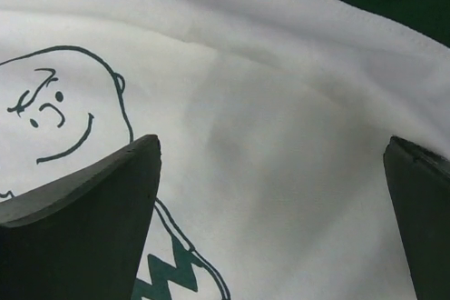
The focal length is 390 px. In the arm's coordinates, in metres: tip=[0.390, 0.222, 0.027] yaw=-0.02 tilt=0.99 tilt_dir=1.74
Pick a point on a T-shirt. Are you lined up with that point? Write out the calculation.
T-shirt: pixel (119, 18)
Where the gripper would land, going straight down: (283, 140)
Error right in the image ≈ -0.086 m
Error up in the image ≈ 0.060 m
Image right, in the arm's axes = (cos(yaw), sin(yaw)) = (cos(-0.02), sin(-0.02)) = (1.000, -0.020)
Image up, in the arm's axes = (-sin(yaw), cos(yaw)) = (0.020, 1.000)
Move = error right × image right + error up × image up = -0.086 × (1.000, -0.020) + 0.060 × (0.020, 1.000) = (-0.085, 0.062) m
New position = tip + move = (0.390, 0.222) + (-0.085, 0.062) = (0.305, 0.284) m
Length of the move = √((-0.085)² + 0.062²) = 0.105 m
Lined up (within 0.02 m)? 0.105 ≥ 0.02, so no
